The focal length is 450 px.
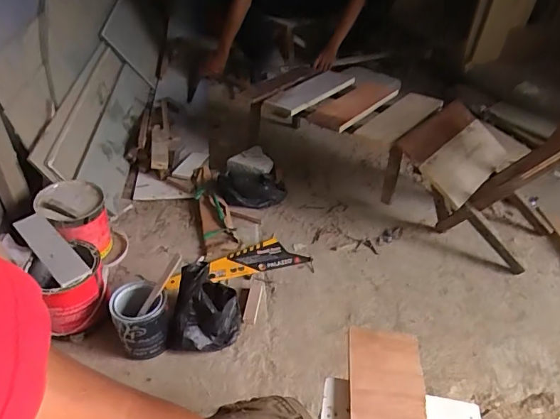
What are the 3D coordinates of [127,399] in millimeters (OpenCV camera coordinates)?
(-113, 141, 336)

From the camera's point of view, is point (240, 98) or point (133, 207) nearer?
point (133, 207)

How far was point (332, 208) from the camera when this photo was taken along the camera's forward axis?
1.345m

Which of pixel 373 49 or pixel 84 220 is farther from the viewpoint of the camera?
pixel 373 49

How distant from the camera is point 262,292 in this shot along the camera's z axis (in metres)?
1.082

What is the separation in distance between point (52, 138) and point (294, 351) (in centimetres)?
89.2

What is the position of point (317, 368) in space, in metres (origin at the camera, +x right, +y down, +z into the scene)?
(0.074, 0.318, 0.899)

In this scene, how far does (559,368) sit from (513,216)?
20.74 inches

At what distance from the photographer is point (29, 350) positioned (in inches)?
11.17

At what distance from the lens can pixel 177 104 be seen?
5.884 ft

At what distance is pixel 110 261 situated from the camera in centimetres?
113.5

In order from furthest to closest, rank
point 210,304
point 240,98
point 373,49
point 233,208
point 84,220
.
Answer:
point 373,49, point 240,98, point 233,208, point 84,220, point 210,304

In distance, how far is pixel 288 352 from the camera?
0.935 metres

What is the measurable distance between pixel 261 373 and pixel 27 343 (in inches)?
26.78

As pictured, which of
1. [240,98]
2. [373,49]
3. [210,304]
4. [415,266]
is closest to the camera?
[210,304]

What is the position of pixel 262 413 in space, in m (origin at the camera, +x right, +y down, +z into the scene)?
(-0.018, 0.215, 0.474)

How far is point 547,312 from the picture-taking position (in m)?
1.060

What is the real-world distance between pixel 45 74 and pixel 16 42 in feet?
0.412

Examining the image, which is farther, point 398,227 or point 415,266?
point 398,227

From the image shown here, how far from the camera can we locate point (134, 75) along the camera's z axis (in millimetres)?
1894

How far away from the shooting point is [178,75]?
6.653 ft

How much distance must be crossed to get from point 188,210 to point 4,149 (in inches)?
18.46

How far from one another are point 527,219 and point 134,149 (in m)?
1.233
